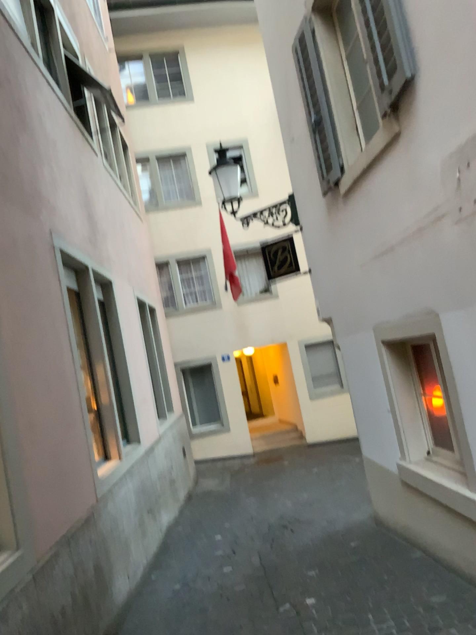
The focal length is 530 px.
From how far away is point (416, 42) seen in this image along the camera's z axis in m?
3.01

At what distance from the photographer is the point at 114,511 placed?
4656 mm

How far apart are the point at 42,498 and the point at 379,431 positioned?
3012mm

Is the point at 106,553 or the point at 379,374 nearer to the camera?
the point at 106,553

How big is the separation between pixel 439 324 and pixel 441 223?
2.39 feet

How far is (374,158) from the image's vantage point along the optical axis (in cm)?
394

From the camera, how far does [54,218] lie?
184 inches

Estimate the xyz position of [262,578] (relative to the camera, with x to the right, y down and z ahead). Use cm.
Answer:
(21, 220, 438)

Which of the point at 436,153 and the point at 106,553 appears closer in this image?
the point at 436,153

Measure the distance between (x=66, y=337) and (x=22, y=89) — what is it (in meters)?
2.13

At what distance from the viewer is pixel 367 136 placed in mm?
4473

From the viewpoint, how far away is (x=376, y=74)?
3.52m

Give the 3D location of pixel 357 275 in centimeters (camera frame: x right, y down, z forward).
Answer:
(109, -32, 482)

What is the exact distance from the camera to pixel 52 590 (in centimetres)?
309

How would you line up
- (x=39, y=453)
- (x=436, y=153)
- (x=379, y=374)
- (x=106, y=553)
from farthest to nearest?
(x=379, y=374), (x=106, y=553), (x=39, y=453), (x=436, y=153)

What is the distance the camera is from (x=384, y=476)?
4875 mm

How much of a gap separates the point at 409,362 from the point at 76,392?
110 inches

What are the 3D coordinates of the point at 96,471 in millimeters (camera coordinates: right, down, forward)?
(-1242, 1423, 4703)

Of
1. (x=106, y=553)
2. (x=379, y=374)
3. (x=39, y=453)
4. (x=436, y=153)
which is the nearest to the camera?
(x=436, y=153)

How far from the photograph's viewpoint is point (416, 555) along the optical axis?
4.17 meters

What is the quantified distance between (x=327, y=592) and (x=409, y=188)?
2908 mm

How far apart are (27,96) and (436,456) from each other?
4.53 metres
